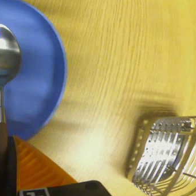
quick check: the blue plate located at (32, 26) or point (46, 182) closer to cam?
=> Point (46, 182) is closest.
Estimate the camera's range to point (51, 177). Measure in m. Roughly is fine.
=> I'd estimate 0.09 metres.
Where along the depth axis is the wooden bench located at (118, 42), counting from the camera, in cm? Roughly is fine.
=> It's about 23 centimetres away.
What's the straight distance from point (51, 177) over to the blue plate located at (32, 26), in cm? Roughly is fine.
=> Approximately 18 centimetres.
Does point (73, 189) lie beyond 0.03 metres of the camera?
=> yes
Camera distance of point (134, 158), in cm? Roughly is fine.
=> The camera is 21 centimetres from point (134, 158).
